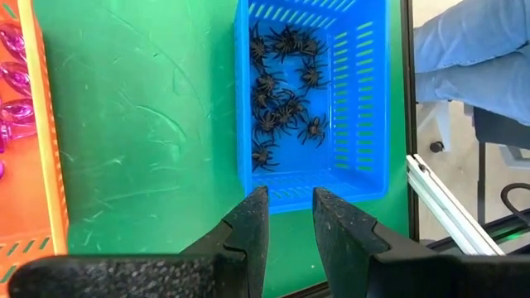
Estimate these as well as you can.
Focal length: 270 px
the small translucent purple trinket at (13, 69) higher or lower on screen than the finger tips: higher
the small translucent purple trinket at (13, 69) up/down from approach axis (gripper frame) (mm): up: 47
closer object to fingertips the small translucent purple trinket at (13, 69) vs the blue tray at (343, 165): blue tray
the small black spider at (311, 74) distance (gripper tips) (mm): 150
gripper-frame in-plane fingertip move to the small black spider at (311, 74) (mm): right: 27, then up: 39
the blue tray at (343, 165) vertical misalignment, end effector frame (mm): down: 36
